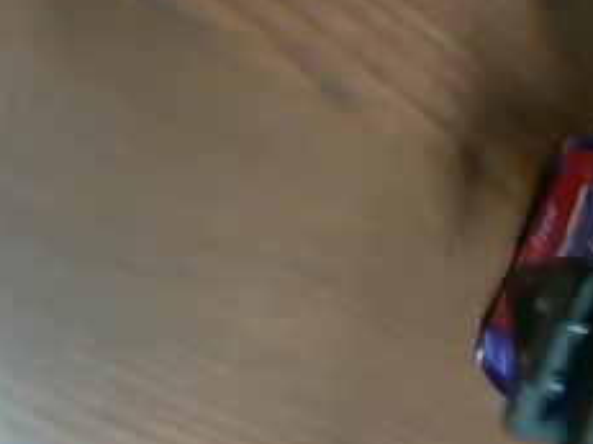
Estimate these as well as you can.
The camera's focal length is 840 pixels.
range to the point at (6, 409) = 33 centimetres
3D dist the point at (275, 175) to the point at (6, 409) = 15 centimetres
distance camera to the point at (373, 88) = 38 centimetres
